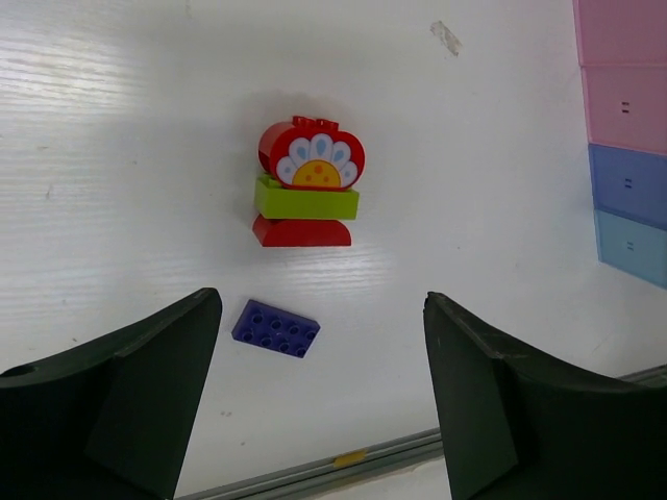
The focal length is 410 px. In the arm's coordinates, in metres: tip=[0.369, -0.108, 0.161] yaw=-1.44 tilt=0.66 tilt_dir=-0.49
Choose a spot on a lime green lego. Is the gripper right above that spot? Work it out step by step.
Lime green lego: at (276, 202)
Spot straight below the gripper: (235, 206)
Gap right in the picture ≈ 0.020 m
Gap up in the picture ≈ 0.007 m
Picture right, in the arm's axes = (cos(yaw), sin(yaw)) = (cos(-1.44), sin(-1.44)) = (0.130, -0.991)
Picture up, in the arm's axes = (-sin(yaw), cos(yaw)) = (0.991, 0.130)
Move = gap right · picture right + gap up · picture up = 0.020 · (0.130, -0.991) + 0.007 · (0.991, 0.130) = (0.010, -0.019) m
Goal = tip + move = (0.369, -0.108) + (0.010, -0.019) = (0.379, -0.127) m
Length of the move = √(0.010² + (-0.019)²) = 0.021 m
Lined up (within 0.02 m)? 0.021 ≥ 0.02, so no
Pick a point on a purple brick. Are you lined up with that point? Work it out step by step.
Purple brick: at (267, 327)
Spot straight below the gripper: (235, 206)
Gap right in the picture ≈ 0.016 m
Gap up in the picture ≈ -0.095 m
Picture right, in the arm's axes = (cos(yaw), sin(yaw)) = (cos(-1.44), sin(-1.44)) = (0.130, -0.991)
Picture up, in the arm's axes = (-sin(yaw), cos(yaw)) = (0.991, 0.130)
Move = gap right · picture right + gap up · picture up = 0.016 · (0.130, -0.991) + (-0.095) · (0.991, 0.130) = (-0.092, -0.028) m
Goal = tip + move = (0.369, -0.108) + (-0.092, -0.028) = (0.277, -0.136) m
Length of the move = √((-0.092)² + (-0.028)²) = 0.096 m
Lined up (within 0.02 m)? 0.096 ≥ 0.02, so no
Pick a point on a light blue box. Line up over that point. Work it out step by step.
Light blue box: at (633, 247)
Spot straight below the gripper: (235, 206)
Gap right in the picture ≈ 0.381 m
Gap up in the picture ≈ -0.067 m
Picture right, in the arm's axes = (cos(yaw), sin(yaw)) = (cos(-1.44), sin(-1.44)) = (0.130, -0.991)
Picture up, in the arm's axes = (-sin(yaw), cos(yaw)) = (0.991, 0.130)
Move = gap right · picture right + gap up · picture up = 0.381 · (0.130, -0.991) + (-0.067) · (0.991, 0.130) = (-0.017, -0.386) m
Goal = tip + move = (0.369, -0.108) + (-0.017, -0.386) = (0.352, -0.494) m
Length of the move = √((-0.017)² + (-0.386)²) = 0.386 m
Already lined up (within 0.02 m)? 0.386 ≥ 0.02, so no
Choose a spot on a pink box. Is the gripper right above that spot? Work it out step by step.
Pink box: at (626, 98)
Spot straight below the gripper: (235, 206)
Gap right in the picture ≈ 0.310 m
Gap up in the picture ≈ 0.071 m
Picture right, in the arm's axes = (cos(yaw), sin(yaw)) = (cos(-1.44), sin(-1.44)) = (0.130, -0.991)
Picture up, in the arm's axes = (-sin(yaw), cos(yaw)) = (0.991, 0.130)
Move = gap right · picture right + gap up · picture up = 0.310 · (0.130, -0.991) + 0.071 · (0.991, 0.130) = (0.111, -0.298) m
Goal = tip + move = (0.369, -0.108) + (0.111, -0.298) = (0.480, -0.406) m
Length of the move = √(0.111² + (-0.298)²) = 0.318 m
Lined up (within 0.02 m)? 0.318 ≥ 0.02, so no
